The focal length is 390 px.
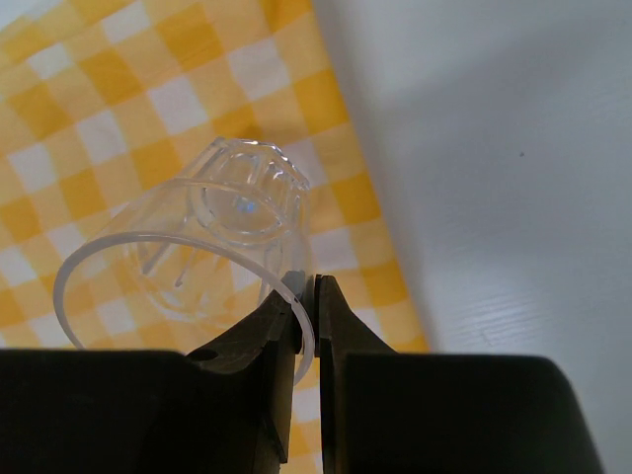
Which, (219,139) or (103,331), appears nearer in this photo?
(219,139)

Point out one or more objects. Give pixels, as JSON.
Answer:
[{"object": "clear plastic cup", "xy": [202, 248]}]

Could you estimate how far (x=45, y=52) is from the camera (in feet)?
0.693

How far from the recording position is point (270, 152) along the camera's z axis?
0.208m

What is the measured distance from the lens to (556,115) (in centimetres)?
20.2

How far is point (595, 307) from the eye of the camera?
0.225 metres

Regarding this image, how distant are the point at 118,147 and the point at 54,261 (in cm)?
8.9

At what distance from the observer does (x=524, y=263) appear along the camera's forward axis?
8.76 inches

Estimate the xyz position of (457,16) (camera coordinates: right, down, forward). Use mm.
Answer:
(68, -111, 195)

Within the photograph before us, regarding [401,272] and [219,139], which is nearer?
[219,139]

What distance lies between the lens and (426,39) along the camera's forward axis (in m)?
0.199

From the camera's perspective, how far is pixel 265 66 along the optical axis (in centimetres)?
19.6

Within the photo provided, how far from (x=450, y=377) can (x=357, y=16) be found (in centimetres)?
20.9

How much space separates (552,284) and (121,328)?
26.2 centimetres

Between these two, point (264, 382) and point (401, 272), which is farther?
point (401, 272)

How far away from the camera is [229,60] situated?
0.643ft

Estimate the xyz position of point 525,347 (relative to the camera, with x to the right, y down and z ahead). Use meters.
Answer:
(0.123, 0.069, 0.236)

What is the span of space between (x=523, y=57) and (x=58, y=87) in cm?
25.1
